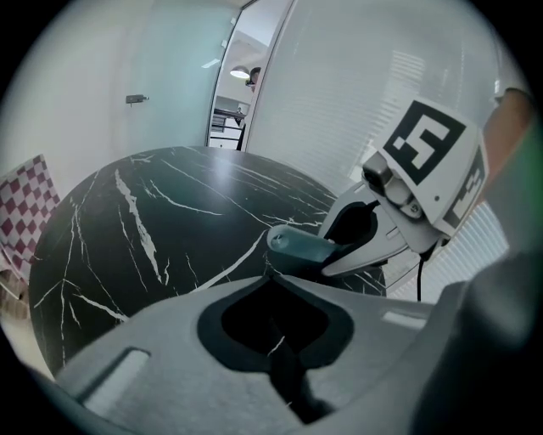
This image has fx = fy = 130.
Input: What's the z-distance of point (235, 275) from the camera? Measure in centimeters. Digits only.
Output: 13.7
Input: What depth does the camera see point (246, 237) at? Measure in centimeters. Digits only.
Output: 18.9
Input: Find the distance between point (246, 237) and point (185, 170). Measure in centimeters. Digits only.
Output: 27.5
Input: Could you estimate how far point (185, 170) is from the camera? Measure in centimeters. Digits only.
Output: 30.0
